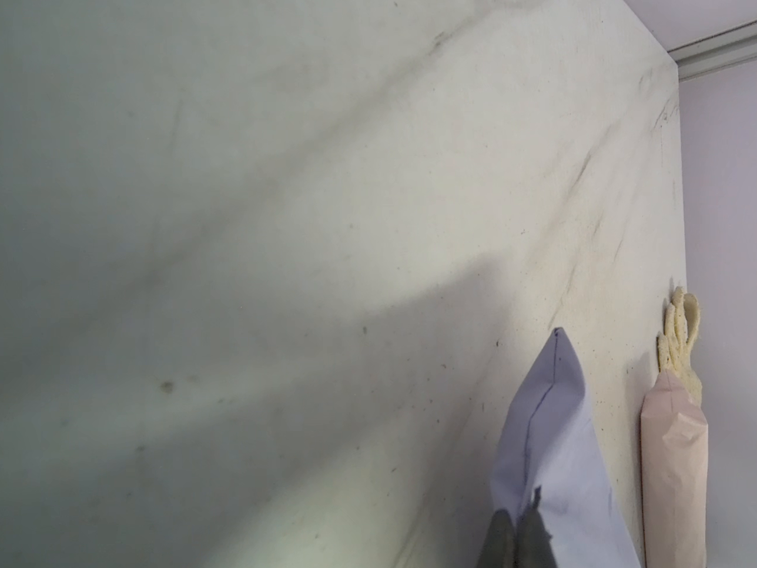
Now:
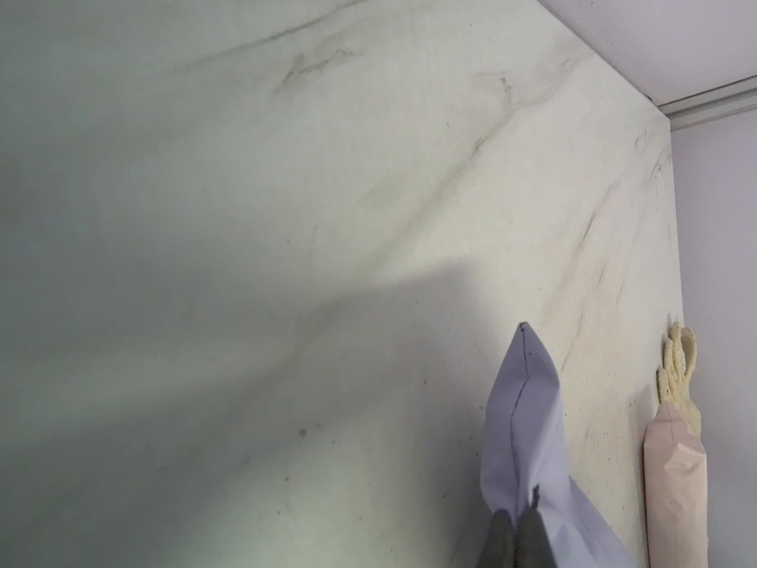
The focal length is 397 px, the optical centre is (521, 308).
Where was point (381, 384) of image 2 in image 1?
[298, 328]
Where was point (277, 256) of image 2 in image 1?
[112, 133]
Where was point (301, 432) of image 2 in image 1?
[166, 385]
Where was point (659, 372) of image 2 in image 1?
[660, 339]
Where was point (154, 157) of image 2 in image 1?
out of view
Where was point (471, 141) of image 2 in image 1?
[430, 34]
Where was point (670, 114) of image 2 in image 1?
[679, 61]
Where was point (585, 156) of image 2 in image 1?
[579, 84]
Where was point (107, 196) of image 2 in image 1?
out of view
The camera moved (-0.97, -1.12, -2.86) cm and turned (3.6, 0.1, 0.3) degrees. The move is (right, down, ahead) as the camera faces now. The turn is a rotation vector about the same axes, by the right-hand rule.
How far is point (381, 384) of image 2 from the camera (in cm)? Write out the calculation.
Same point in image 1: (298, 328)
Lens distortion: small
Without the rotation = (298, 328) rotated by (-3.6, -0.1, -0.3) degrees = (296, 354)
Disparity in x = 296 − 381 = -85 px
Pixels from centre = 296 − 521 = -225 px
Depth = (focal length × move right − pixels from centre × move ahead) / disparity = (397 × (-0.97) − (-225) × (-2.86)) / (-85) = (-385.09 − 643.5) / (-85) = -1028.59 / (-85) = 12.1 cm
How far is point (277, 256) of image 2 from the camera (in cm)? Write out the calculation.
Same point in image 1: (112, 133)
Lens distortion: small, but non-square pixels can throw off triangulation
Estimated depth ≈ 9.7 cm
